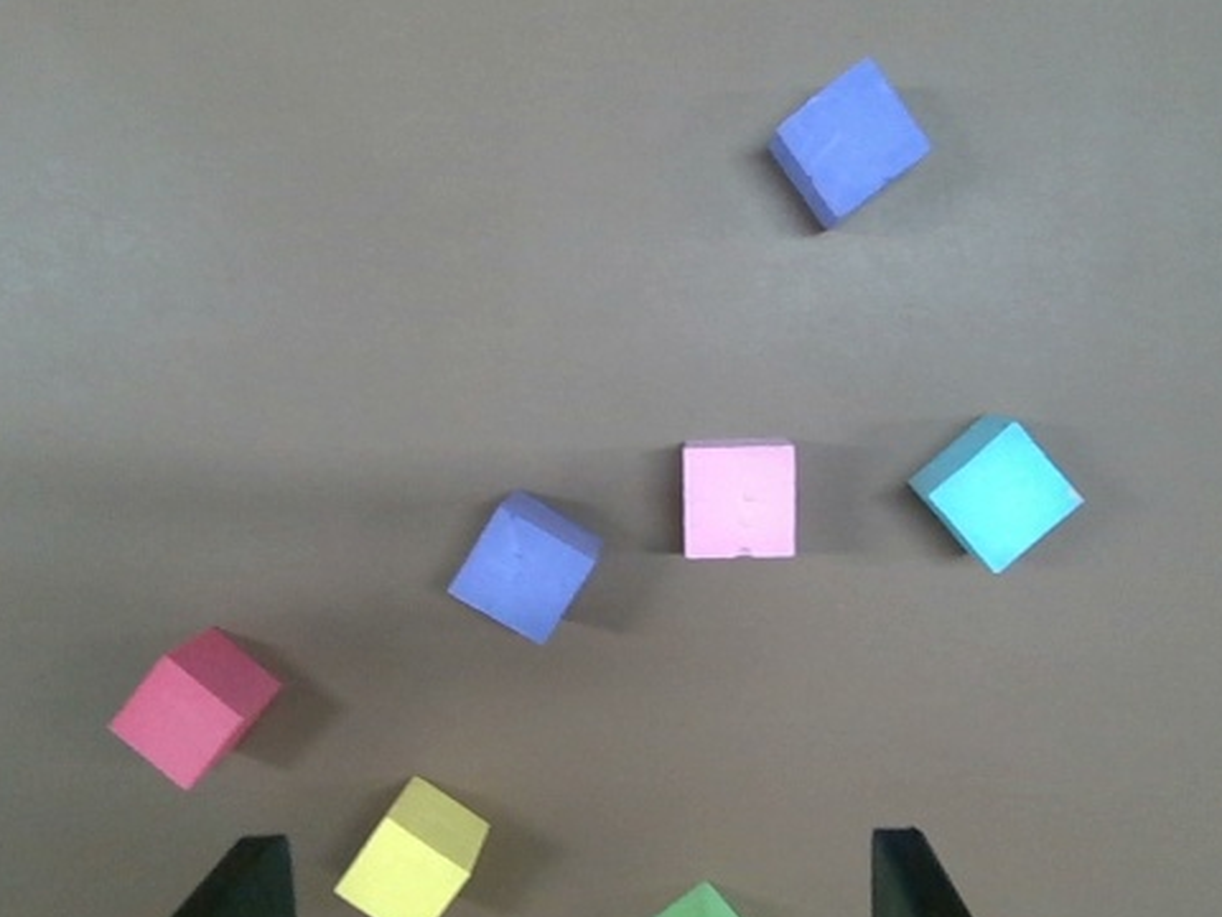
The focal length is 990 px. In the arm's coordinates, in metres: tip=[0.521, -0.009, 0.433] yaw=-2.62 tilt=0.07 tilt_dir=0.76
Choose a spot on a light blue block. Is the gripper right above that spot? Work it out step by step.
Light blue block: at (996, 492)
Where the gripper would land: (673, 488)
Gap right in the image ≈ 0.175 m
Gap up in the image ≈ 0.004 m
Image right, in the arm's axes = (cos(yaw), sin(yaw)) = (cos(-2.62), sin(-2.62)) = (-0.867, -0.498)
Image up, in the arm's axes = (-sin(yaw), cos(yaw)) = (0.498, -0.867)
Move = gap right × image right + gap up × image up = 0.175 × (-0.867, -0.498) + 0.004 × (0.498, -0.867) = (-0.150, -0.091) m
Target = tip + move = (0.521, -0.009) + (-0.150, -0.091) = (0.371, -0.100) m
Distance to move = √((-0.150)² + (-0.091)²) = 0.175 m
Lined up (within 0.02 m)? 0.175 ≥ 0.02, so no
